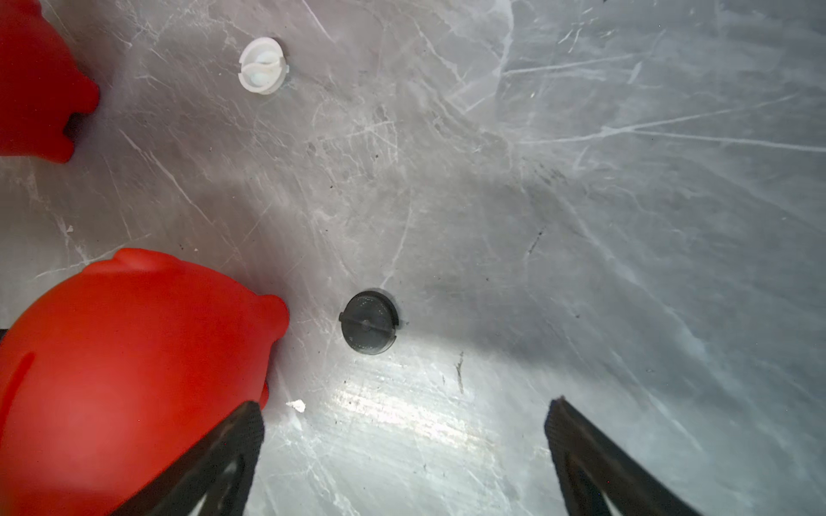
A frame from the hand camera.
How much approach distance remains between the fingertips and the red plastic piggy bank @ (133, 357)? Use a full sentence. For the fingertips to be even with the red plastic piggy bank @ (133, 357), the arm must advance 2.3 centimeters.
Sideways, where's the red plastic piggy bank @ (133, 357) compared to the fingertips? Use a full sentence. Relative to the jaws, the side-to-side position of the red plastic piggy bank @ (133, 357) is 11.0 centimeters left.
